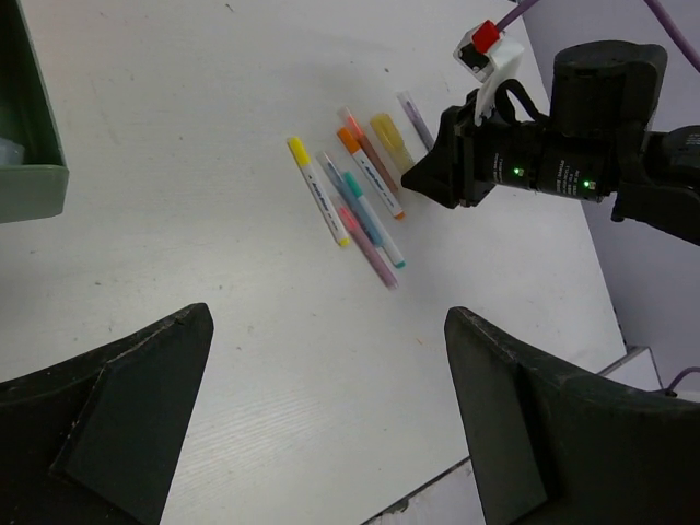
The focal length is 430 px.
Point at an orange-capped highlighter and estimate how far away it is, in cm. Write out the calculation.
Pixel: (346, 137)
Opposite edges: (340, 128), (402, 218)
Size in the image = √((402 − 340)² + (218 − 128)²) = 109 px
Actual size ≈ 12.4 cm
Distance from the camera = focal length × actual size / size in the image = 430 × 12.4 / 109 = 48.9 cm
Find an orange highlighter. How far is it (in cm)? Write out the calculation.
Pixel: (343, 114)
Opposite edges: (340, 109), (398, 190)
Size in the image = √((398 − 340)² + (190 − 109)²) = 100 px
Actual size ≈ 11.4 cm
Distance from the camera = focal length × actual size / size in the image = 430 × 11.4 / 100 = 49.0 cm
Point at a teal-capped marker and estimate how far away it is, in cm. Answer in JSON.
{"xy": [397, 259], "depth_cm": 48.3}
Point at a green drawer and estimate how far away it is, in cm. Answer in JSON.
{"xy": [33, 186], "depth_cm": 14.6}
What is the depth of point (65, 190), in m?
0.157
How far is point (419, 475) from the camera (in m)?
0.447
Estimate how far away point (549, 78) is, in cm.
80.6
